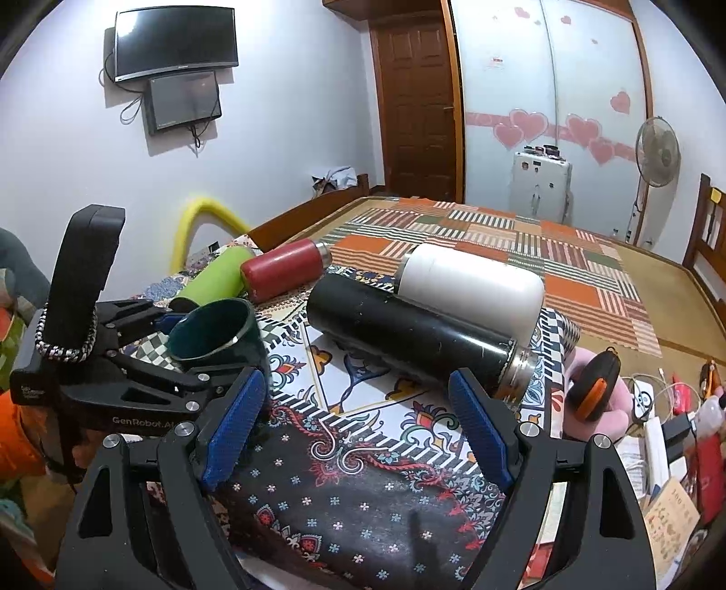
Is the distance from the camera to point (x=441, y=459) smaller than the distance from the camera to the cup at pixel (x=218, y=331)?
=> Yes
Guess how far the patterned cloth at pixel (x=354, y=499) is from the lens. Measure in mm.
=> Close to 153 mm.
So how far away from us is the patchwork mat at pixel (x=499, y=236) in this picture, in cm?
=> Looks like 91.2 cm.
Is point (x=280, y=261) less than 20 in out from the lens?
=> Yes
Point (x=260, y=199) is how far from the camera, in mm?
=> About 1586 mm from the camera.
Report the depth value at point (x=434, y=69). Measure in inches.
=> I'd estimate 72.5 in.
